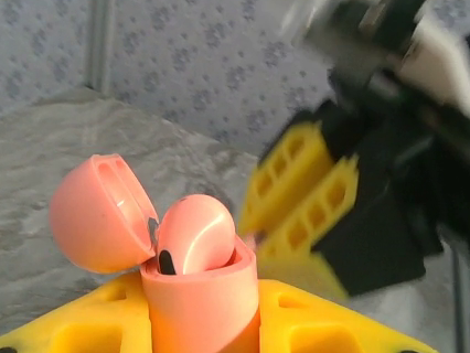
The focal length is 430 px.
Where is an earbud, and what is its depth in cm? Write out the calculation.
Pixel: (195, 233)
Opposite edges: (157, 234), (234, 234)
Apparent size = 234 − 157 = 77 px
Real size ≈ 1.5 cm
Depth = focal length × real size / apparent size = 430 × 1.5 / 77 = 8.4 cm
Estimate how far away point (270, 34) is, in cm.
73.6
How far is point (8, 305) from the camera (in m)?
0.408
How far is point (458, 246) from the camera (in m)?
0.175
